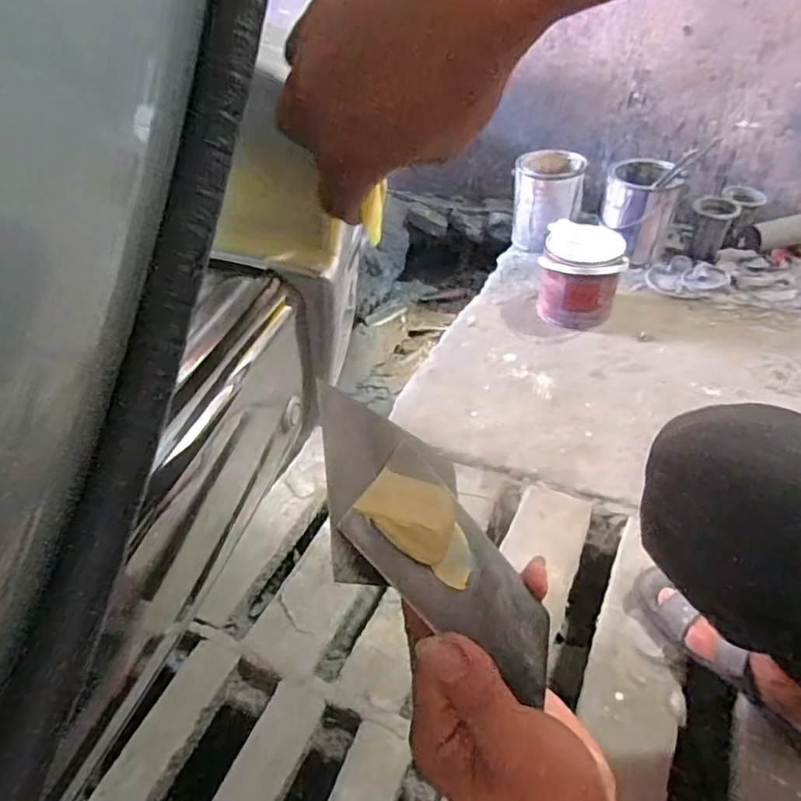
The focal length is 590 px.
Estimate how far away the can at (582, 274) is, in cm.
120.1
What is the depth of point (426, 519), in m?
0.246
